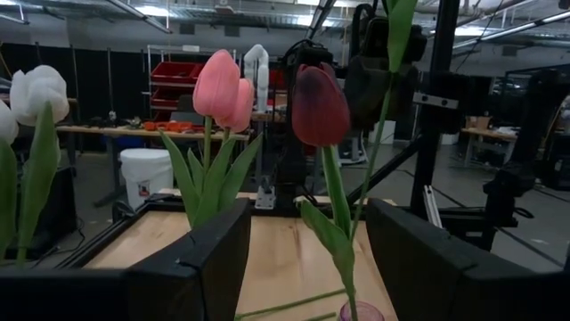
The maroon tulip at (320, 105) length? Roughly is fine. I'd guess 43 millimeters.
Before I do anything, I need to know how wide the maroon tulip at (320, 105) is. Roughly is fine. Best guess: 30 millimeters.
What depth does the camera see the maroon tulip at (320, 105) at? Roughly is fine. It's about 151 millimeters away.
